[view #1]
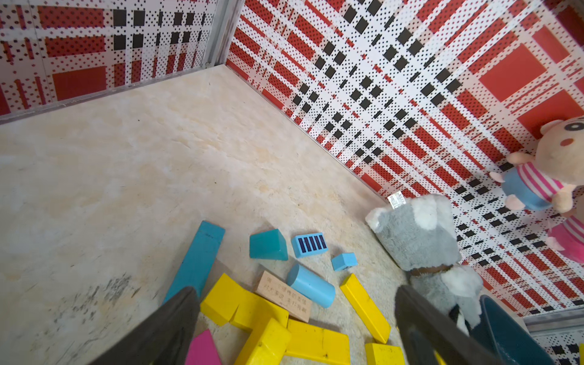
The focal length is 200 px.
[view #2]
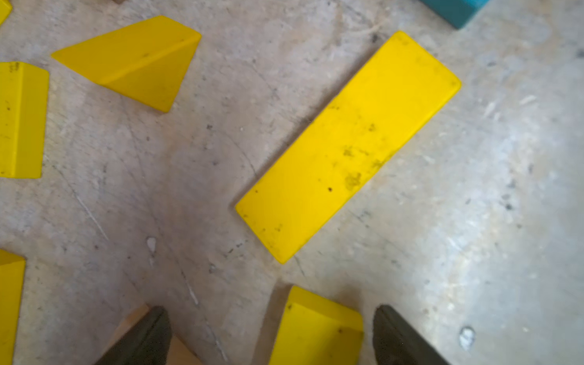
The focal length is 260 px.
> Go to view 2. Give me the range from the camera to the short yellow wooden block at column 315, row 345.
10.3 centimetres
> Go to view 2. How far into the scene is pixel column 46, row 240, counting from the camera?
14.3 centimetres
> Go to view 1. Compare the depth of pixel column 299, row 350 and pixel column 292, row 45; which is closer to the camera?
pixel column 299, row 350
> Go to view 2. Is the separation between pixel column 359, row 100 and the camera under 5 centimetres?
nope
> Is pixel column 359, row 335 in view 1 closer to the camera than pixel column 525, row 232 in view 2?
nope
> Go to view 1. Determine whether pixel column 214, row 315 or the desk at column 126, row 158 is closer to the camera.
pixel column 214, row 315
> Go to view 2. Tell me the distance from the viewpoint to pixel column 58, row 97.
14.1 centimetres
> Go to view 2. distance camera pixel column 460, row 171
10.6 centimetres
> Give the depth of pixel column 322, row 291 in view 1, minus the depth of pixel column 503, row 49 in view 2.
16.3 centimetres
